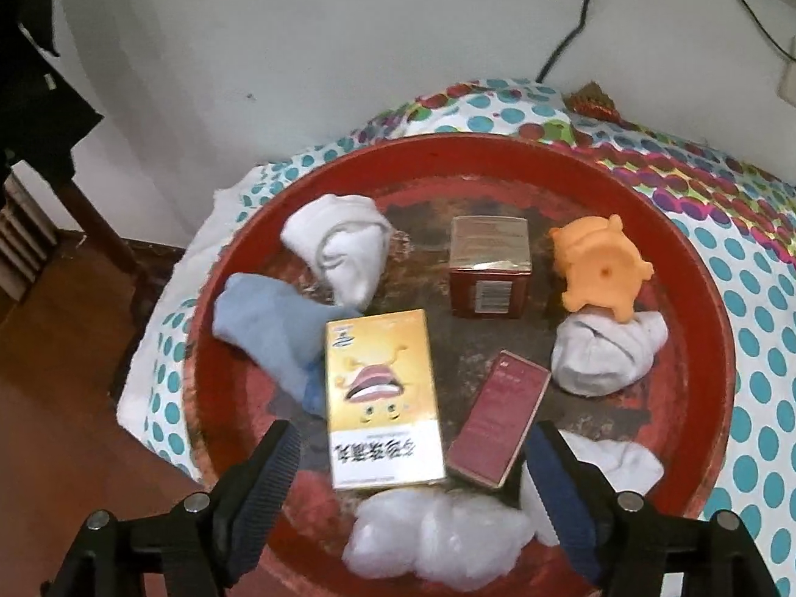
**Question:** Suppose someone rolled the orange rubber pig toy directly at the white sock at pixel (341, 236). Would it head toward the right or left of the photo?
**Answer:** left

**Question:** If the white sock at pixel (341, 236) rolls and bumps the orange rubber pig toy, does the orange rubber pig toy get pushed right or left as the camera sees it?
**Answer:** right

**Question:** Measuring sideways from the light-blue cloth at pixel (262, 316), which edge of the frame, right or left, could a ruler reach only in the longest distance?
**Answer:** right

